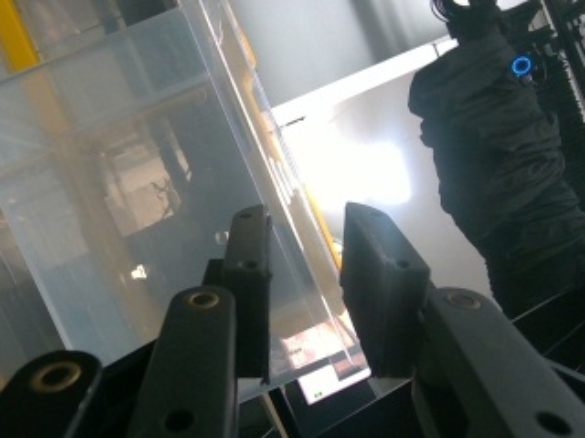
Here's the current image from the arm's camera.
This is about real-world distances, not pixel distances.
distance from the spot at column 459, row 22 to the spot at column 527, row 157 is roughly 0.57 metres
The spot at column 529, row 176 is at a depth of 1.50 metres.
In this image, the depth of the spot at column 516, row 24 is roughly 1.52 metres.
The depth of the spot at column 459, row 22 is 1.53 metres.
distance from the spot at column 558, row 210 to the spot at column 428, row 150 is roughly 0.71 metres
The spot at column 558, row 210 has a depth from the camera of 1.54 metres.
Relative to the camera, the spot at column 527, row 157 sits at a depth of 1.50 metres.
